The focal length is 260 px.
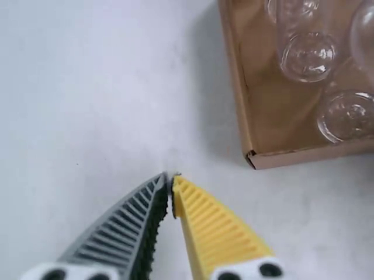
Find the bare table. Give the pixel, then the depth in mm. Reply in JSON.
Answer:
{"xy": [88, 88], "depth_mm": 240}

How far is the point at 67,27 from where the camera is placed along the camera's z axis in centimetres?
27.2

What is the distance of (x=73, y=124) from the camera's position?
0.772 ft

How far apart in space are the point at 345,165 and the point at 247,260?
0.108 metres

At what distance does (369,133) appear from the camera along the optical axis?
15.5cm

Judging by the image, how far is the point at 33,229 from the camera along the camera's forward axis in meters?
0.221

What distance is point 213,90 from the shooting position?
0.198 meters

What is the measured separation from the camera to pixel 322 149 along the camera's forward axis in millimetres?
140

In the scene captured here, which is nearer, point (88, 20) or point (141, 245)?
point (141, 245)

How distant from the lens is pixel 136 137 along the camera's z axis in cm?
21.1

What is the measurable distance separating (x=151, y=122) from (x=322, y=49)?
13.1cm

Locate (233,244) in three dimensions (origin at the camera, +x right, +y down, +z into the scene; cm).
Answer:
(1.6, 3.5, 8.9)

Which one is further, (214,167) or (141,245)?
(214,167)

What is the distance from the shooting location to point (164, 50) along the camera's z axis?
0.733ft

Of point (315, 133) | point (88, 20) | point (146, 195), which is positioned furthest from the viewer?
point (88, 20)

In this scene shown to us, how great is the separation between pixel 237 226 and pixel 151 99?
14.2cm

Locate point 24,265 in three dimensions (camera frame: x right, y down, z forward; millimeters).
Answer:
(-132, 101, 214)

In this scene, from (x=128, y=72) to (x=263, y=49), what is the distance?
0.372 ft
